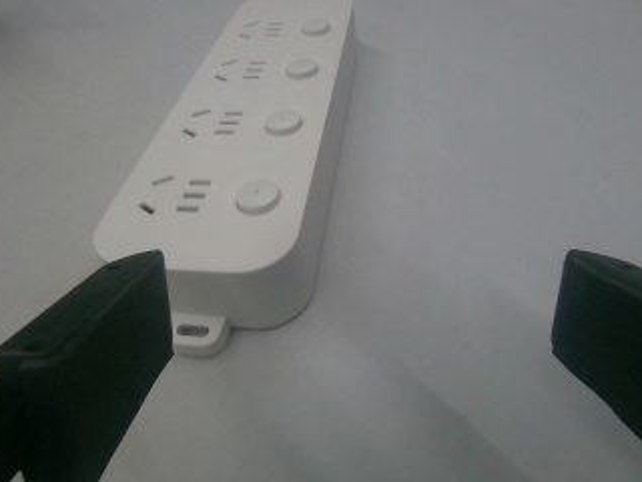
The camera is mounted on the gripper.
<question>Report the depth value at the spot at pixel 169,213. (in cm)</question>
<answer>The spot at pixel 169,213 sits about 14.1 cm away.</answer>
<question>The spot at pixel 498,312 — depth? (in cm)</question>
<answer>It's roughly 14.5 cm from the lens.</answer>
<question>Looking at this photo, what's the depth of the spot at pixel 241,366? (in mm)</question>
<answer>I'd estimate 137 mm.</answer>
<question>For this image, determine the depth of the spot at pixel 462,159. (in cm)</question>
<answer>The camera is 19.6 cm from the spot at pixel 462,159.</answer>
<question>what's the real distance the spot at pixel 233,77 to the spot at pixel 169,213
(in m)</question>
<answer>0.085 m or so.</answer>
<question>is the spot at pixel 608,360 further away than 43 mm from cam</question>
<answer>Yep</answer>
